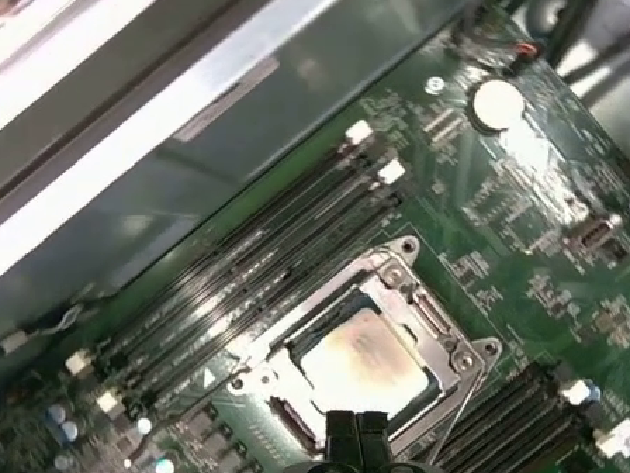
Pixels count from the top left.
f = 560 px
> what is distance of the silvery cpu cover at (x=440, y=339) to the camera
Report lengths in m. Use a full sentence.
Measured from the camera, the silvery cpu cover at (x=440, y=339) is 0.236 metres away.
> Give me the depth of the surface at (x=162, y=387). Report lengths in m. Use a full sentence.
The distance between the lens and the surface at (x=162, y=387) is 0.241 metres.
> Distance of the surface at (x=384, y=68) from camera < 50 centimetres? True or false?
True.
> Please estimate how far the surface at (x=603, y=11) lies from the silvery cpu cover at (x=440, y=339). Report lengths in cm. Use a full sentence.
A string stretched from the surface at (x=603, y=11) to the silvery cpu cover at (x=440, y=339) would measure 16.7 centimetres.
